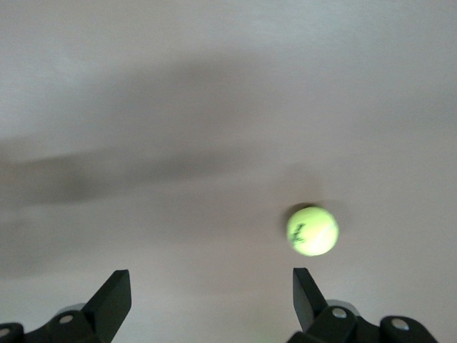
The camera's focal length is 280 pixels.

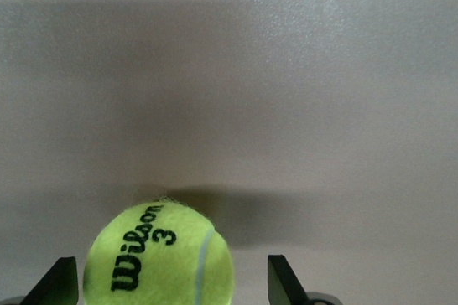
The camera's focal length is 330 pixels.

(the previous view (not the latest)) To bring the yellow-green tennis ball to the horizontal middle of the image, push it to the left.
